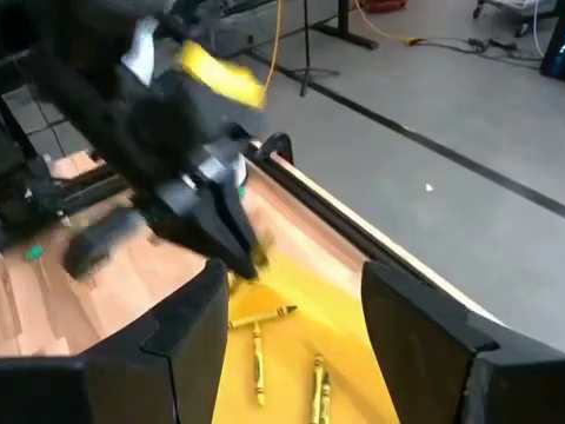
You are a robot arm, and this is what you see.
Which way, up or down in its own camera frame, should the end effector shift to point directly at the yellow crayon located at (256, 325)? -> down
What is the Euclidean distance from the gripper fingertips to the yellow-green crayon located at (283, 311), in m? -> 0.349
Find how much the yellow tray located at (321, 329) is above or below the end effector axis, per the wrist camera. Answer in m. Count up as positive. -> -0.219
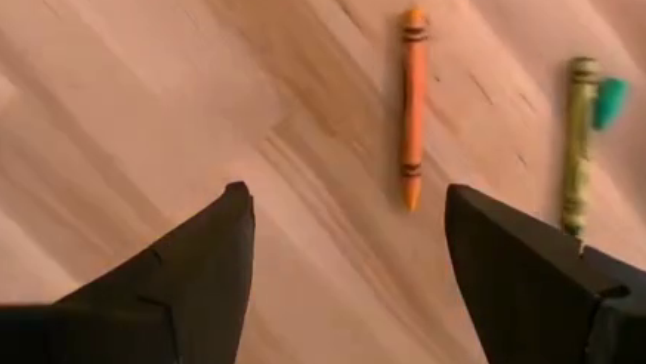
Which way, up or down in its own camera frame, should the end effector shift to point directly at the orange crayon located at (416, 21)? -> up
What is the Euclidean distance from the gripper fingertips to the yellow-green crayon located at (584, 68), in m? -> 0.165
